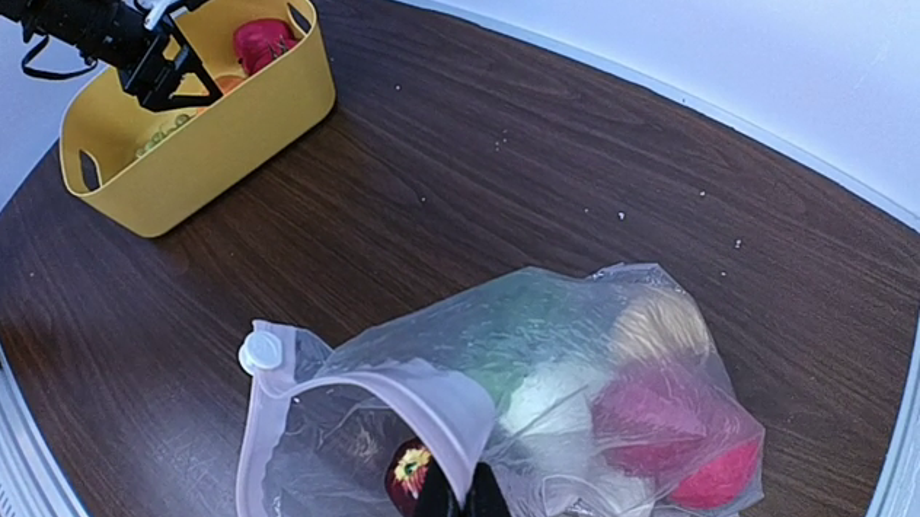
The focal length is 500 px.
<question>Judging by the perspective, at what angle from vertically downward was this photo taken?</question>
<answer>approx. 26 deg</answer>
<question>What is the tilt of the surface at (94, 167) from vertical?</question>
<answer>approx. 8 deg</answer>
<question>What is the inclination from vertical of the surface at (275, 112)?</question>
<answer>approx. 6 deg</answer>
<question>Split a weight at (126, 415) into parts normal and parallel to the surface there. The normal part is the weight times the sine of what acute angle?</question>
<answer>approx. 90 deg</answer>
